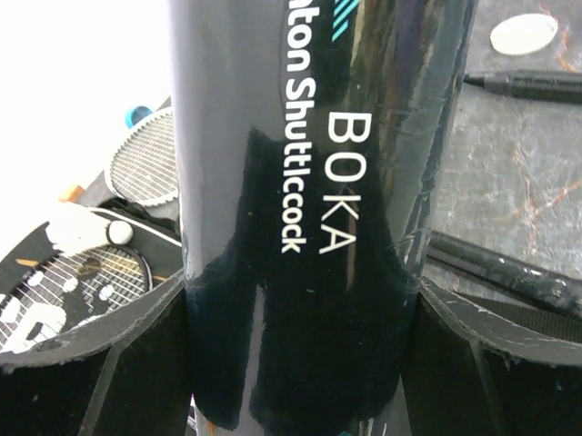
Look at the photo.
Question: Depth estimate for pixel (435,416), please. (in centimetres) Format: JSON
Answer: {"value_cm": 10.1}

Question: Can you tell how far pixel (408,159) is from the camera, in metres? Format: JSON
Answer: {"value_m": 0.078}

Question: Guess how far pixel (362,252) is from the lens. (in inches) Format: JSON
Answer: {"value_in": 3.2}

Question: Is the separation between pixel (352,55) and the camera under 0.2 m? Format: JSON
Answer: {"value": true}

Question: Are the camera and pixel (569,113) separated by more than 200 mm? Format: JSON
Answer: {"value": true}

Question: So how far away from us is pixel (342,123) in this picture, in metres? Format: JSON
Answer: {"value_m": 0.072}

